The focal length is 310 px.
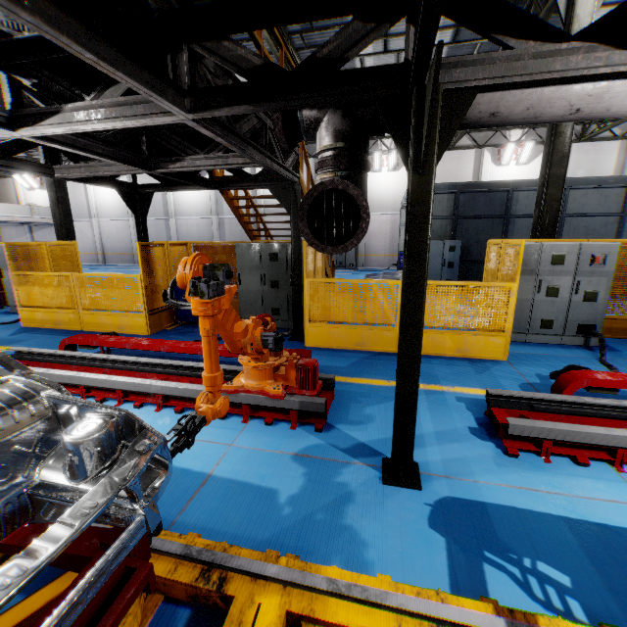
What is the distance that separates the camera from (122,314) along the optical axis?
7.81 metres

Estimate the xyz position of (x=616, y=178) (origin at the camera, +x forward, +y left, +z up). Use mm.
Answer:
(11844, -11455, 5089)

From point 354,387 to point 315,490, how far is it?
7.15ft

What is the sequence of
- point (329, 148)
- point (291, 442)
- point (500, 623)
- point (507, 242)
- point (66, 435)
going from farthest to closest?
point (507, 242), point (291, 442), point (329, 148), point (66, 435), point (500, 623)

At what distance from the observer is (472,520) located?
263 cm

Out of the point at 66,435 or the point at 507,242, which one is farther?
the point at 507,242

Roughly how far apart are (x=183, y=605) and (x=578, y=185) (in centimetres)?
1651

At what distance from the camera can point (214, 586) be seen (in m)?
1.94

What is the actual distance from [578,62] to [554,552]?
3.55 meters

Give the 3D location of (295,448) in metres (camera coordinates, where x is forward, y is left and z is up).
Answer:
(3.55, 0.21, -1.53)

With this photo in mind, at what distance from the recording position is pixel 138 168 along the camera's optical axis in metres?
4.91

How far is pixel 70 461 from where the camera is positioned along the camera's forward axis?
2037 millimetres

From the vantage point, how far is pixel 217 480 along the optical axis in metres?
3.09

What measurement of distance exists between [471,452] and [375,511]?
4.72ft

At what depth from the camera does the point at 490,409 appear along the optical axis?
3957 mm

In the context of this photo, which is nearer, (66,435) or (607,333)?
(66,435)

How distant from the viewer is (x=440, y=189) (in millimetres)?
13219

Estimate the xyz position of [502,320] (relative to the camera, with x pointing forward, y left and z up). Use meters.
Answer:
(6.38, -3.83, -0.15)

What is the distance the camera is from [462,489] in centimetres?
296

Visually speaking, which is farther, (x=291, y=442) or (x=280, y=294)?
(x=280, y=294)

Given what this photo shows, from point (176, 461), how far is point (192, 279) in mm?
2006

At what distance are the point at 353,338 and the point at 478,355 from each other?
2.47 m

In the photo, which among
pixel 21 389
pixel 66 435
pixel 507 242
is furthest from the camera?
pixel 507 242
